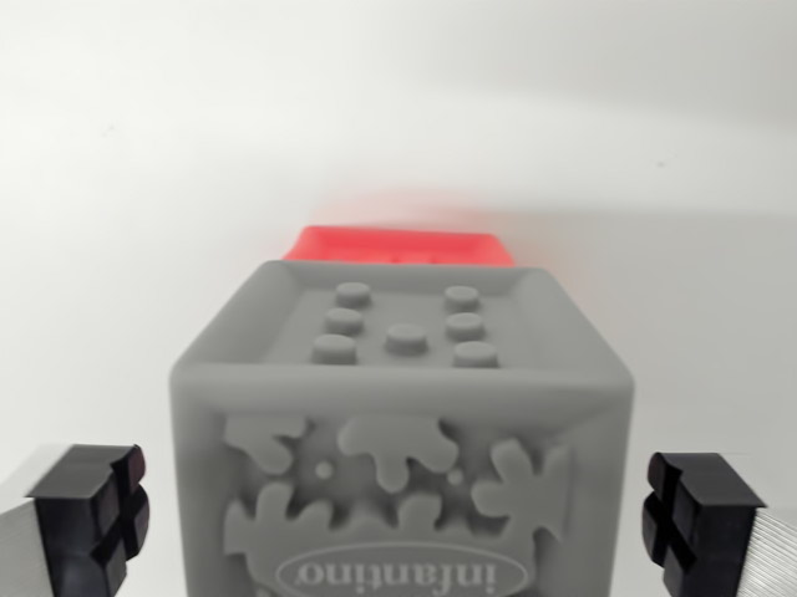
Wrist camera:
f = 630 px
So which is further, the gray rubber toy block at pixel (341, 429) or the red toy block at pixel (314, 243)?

The red toy block.

